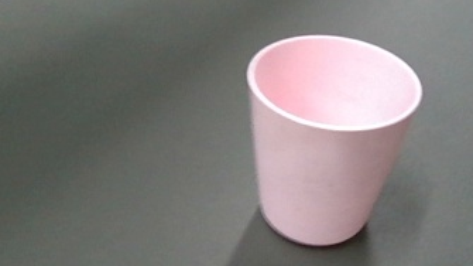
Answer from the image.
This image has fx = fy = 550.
the cup at column 333, row 98 width: 6.6 centimeters
real length of the cup at column 333, row 98: 9.9 centimeters
